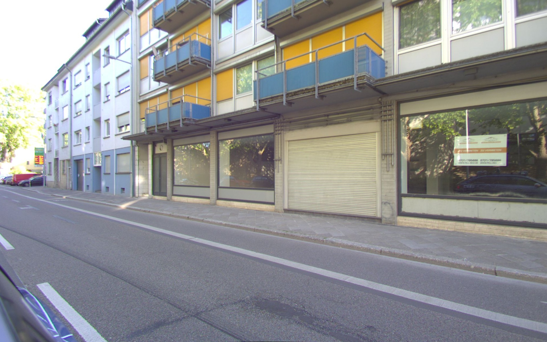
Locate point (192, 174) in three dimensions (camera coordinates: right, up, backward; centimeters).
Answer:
(-454, -28, -1674)

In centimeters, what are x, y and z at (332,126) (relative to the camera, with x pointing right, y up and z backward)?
(202, 137, -918)

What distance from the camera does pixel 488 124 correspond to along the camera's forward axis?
1125 centimetres

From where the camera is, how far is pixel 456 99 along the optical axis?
6.95 meters

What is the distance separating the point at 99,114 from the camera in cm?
2363

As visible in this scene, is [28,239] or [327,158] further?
[327,158]

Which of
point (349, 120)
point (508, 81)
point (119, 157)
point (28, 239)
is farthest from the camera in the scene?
point (119, 157)

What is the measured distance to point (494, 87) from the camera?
644 cm

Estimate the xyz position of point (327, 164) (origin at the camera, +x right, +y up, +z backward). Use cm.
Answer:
(189, 18, -929)

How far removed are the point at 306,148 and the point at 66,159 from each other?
30487 millimetres

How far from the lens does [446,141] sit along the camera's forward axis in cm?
1355

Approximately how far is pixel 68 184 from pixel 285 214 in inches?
1181

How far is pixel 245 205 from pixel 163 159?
7.15 m

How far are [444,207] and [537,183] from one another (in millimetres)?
14063

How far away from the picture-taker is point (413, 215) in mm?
7599

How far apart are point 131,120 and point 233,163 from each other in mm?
7172

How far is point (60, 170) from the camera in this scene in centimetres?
3215

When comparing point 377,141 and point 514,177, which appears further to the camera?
point 514,177

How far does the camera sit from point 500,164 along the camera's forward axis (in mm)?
6405

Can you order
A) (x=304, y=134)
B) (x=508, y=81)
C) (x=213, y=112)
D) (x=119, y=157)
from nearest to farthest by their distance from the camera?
1. (x=508, y=81)
2. (x=304, y=134)
3. (x=213, y=112)
4. (x=119, y=157)

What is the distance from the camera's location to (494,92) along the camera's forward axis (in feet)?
21.1

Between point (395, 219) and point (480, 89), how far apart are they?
11.9 feet

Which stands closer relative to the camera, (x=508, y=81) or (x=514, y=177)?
(x=508, y=81)
